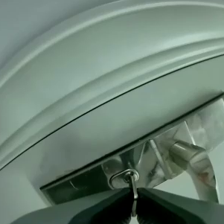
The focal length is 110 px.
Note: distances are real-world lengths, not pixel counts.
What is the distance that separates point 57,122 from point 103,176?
3.23 inches

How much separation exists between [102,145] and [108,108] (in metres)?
0.043

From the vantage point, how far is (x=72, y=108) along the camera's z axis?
0.127 metres

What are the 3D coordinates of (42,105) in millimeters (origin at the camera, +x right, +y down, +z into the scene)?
(-80, -9, 122)

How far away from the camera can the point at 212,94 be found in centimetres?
12.5

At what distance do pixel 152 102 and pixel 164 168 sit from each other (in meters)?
0.081

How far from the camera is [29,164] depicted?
0.125m

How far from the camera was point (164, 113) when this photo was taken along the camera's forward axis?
0.127 metres

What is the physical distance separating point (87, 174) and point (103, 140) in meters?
0.045

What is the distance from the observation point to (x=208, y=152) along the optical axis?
12.5cm

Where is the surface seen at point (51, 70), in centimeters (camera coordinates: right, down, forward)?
(-6.8, -4.8, 12.1)

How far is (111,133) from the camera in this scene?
127mm

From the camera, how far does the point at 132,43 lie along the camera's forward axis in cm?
12.3

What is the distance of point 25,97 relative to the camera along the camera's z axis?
12.1 cm

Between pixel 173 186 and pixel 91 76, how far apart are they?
0.182 metres

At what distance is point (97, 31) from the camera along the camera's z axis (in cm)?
11.7

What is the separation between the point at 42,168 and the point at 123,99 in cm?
13.5

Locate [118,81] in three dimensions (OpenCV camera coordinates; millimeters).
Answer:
(6, -35, 130)
